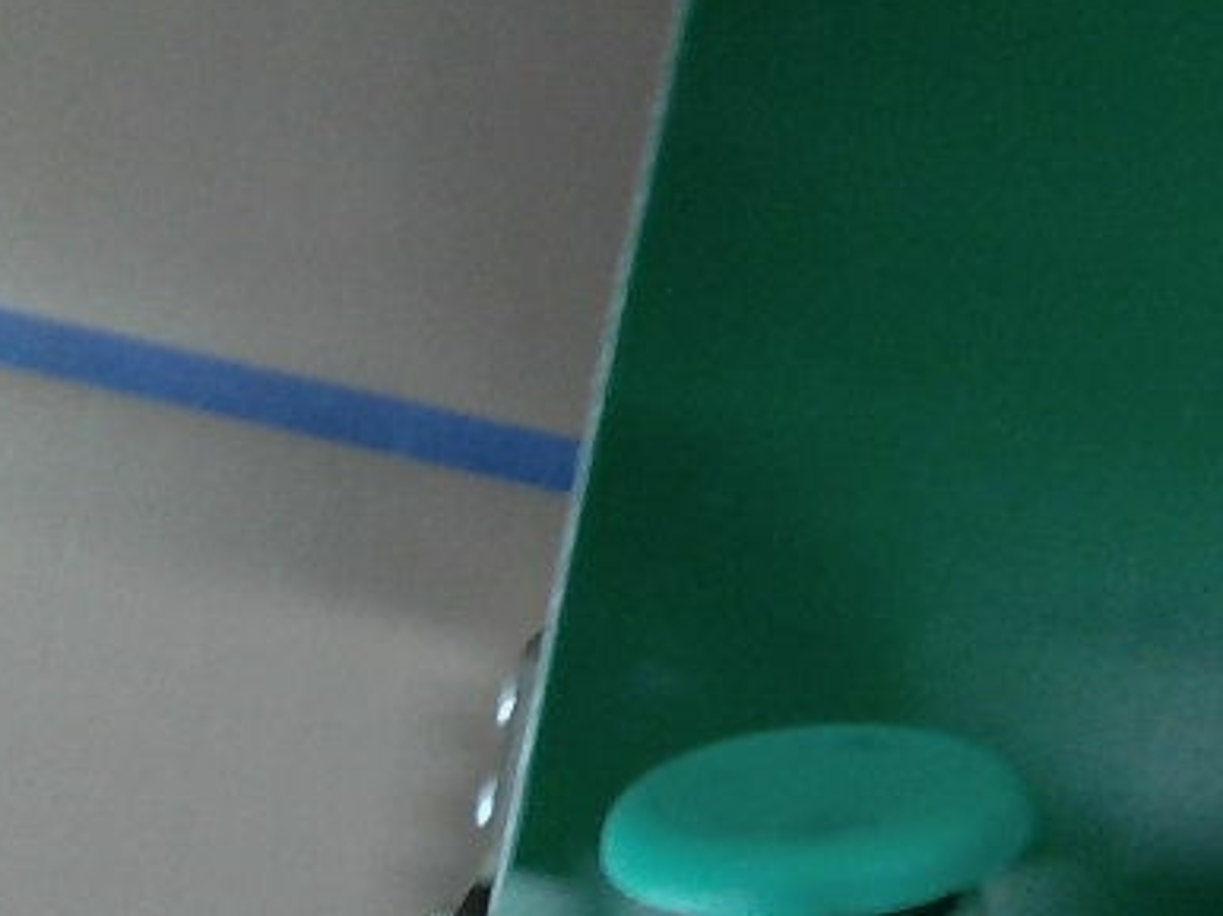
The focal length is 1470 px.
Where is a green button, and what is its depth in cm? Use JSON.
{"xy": [796, 835], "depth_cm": 14.7}
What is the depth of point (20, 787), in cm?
27.6
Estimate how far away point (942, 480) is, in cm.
19.4
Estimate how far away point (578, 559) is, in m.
0.19
